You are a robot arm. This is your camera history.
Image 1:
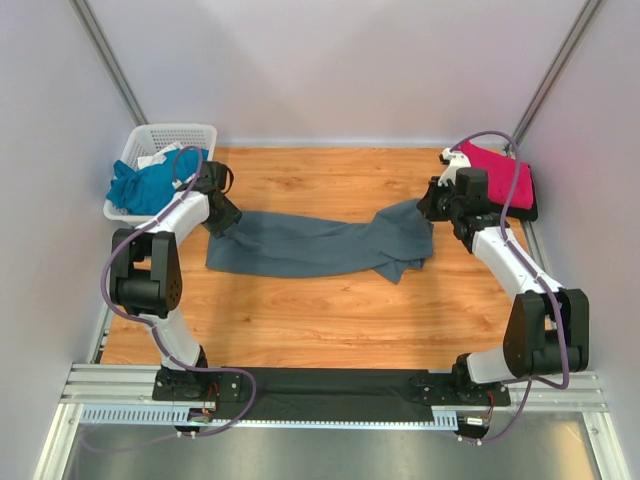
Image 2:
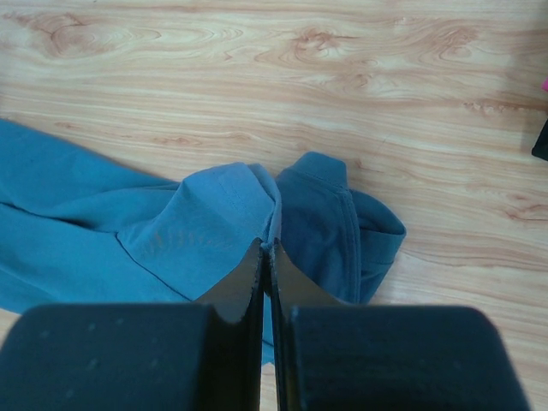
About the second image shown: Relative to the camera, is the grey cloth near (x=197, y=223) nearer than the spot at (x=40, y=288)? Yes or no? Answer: yes
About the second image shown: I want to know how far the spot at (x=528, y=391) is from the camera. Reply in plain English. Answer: About 23.6cm from the camera.
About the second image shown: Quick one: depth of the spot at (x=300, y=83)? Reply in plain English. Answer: Maybe 30.7cm.
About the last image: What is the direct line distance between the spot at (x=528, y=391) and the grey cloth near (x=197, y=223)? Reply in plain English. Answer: Straight line: 27.5cm.
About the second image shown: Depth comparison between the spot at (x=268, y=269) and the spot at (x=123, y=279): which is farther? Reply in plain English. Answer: The spot at (x=123, y=279) sits farther back.
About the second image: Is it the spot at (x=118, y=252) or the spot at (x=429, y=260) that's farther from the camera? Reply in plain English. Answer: The spot at (x=118, y=252) is deeper.
